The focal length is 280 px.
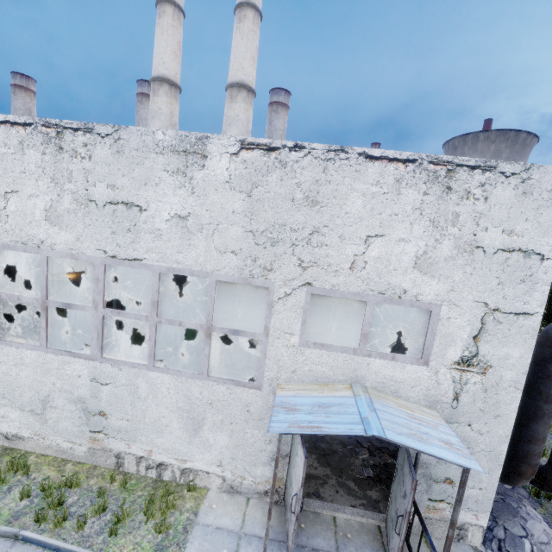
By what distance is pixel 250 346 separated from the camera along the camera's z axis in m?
13.5

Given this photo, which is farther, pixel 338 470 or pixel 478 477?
pixel 338 470

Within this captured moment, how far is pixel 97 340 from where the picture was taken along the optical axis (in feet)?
21.2

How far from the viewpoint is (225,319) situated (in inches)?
750

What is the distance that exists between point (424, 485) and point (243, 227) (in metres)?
6.80

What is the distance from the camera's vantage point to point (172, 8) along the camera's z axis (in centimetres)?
2347

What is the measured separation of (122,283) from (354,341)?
11.0 m

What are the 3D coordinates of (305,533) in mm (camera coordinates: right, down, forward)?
(633, 5480, 5875)

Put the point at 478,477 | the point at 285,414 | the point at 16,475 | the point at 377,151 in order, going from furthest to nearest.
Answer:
the point at 16,475 > the point at 478,477 > the point at 377,151 > the point at 285,414

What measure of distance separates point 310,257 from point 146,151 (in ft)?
13.3

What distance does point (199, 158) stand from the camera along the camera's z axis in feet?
18.5

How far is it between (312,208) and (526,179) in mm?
3908

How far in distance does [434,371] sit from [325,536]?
420cm

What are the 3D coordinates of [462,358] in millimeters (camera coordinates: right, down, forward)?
(3777, 1666, 5582)

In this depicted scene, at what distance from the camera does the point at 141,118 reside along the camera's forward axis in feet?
239

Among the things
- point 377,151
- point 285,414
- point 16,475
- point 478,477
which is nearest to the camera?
point 285,414

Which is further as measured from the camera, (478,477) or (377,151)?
(478,477)

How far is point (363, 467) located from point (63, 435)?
7903 mm

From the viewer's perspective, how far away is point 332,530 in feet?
19.7

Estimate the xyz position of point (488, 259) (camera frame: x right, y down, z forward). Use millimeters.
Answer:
(4080, -323, 5297)

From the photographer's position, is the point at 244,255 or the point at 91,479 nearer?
the point at 244,255

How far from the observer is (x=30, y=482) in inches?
245

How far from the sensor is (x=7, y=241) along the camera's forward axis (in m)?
6.35
